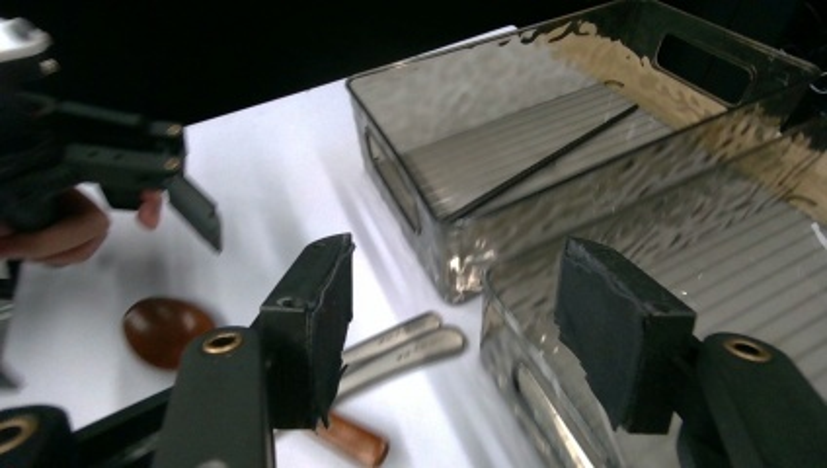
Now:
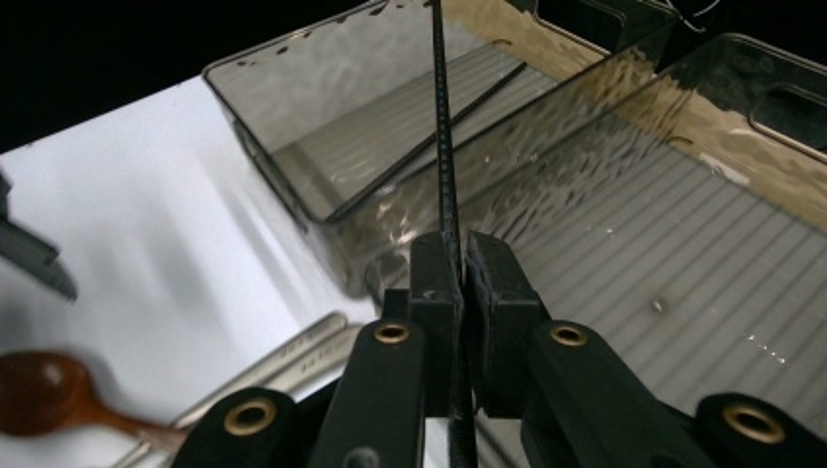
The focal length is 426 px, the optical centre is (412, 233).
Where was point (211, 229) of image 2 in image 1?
[325, 219]
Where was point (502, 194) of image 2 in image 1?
[616, 223]
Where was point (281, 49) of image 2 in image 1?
[415, 68]
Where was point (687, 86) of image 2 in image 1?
[818, 147]
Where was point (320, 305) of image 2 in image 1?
[418, 303]
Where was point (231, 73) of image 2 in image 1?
[369, 84]
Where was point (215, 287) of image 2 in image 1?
hidden
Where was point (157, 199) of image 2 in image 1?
[280, 187]
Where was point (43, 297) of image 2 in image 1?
[181, 255]
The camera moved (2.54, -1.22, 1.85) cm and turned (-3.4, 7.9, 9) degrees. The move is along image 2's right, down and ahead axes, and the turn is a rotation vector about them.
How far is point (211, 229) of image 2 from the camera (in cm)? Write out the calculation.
Same point in image 1: (325, 219)
Lens distortion: small
Corrected for the turn = (325, 219) rotated by (3.4, -7.9, -9) degrees = (258, 212)
Disparity in x = 258 - 211 = 47 px
Pixels from centre = 258 - 412 = -154 px
Depth = (focal length * move right - pixels from centre * move ahead) / disparity = (426 * 2.54 - (-154) * 1.85) / 47 = (1082.04 - (-284.9)) / 47 = 1366.94 / 47 = 29.1 cm
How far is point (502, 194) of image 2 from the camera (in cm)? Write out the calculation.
Same point in image 1: (616, 223)
Lens distortion: small
Corrected for the turn = (616, 223) rotated by (3.4, -7.9, -9) degrees = (543, 173)
Disparity in x = 543 - 502 = 41 px
Pixels from centre = 543 - 412 = 131 px
Depth = (focal length * move right - pixels from centre * move ahead) / disparity = (426 * 2.54 - 131 * 1.85) / 41 = (1082.04 - 242.35) / 41 = 839.69 / 41 = 20.5 cm
